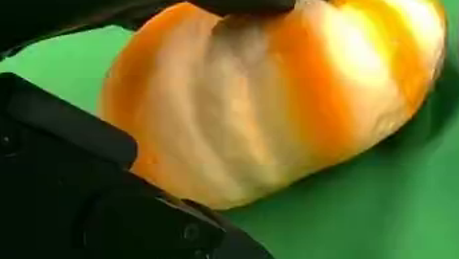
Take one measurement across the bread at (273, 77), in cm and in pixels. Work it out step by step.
True size: about 4.6 cm
Opposite edges: (268, 16), (284, 187)
Size in pixels = sqrt((284 - 268)^2 + (187 - 16)^2) = 172 px
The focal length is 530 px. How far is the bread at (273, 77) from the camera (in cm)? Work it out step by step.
Distance from the camera = focal length * true size / size in pixels = 530 * 4.6 / 172 = 14.2 cm
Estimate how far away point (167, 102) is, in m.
0.14
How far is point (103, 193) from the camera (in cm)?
9.5
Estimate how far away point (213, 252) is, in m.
0.11
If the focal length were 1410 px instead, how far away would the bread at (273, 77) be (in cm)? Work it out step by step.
Distance from the camera = focal length * true size / size in pixels = 1410 * 4.6 / 172 = 37.7 cm
